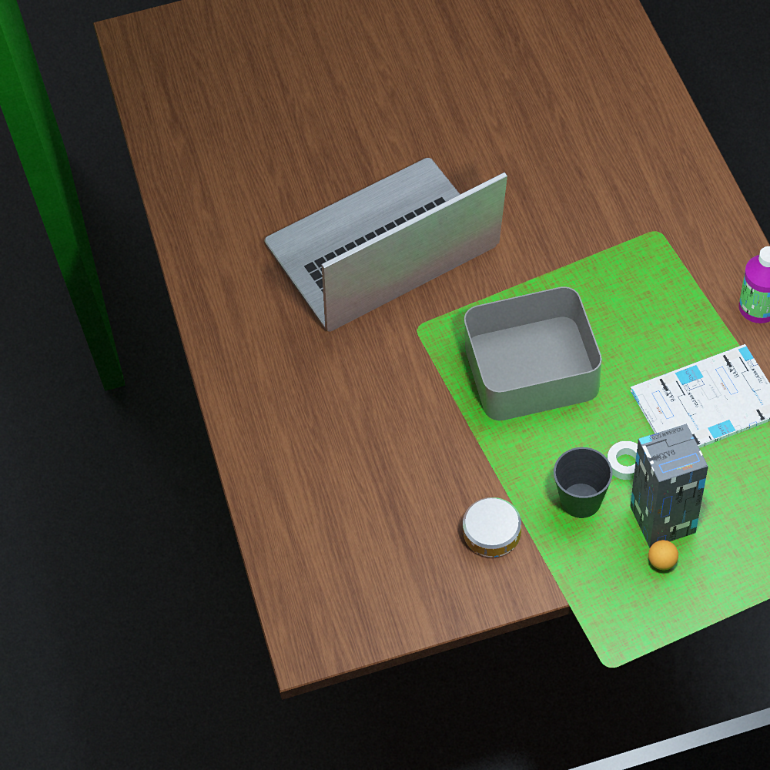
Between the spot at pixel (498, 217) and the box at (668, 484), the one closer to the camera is the box at (668, 484).
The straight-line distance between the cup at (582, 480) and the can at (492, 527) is 16cm.
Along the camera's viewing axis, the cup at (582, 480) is 257cm out.
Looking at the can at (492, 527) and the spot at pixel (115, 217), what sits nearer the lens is the can at (492, 527).
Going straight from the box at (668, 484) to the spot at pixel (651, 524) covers 12cm.
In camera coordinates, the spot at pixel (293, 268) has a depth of 281cm.
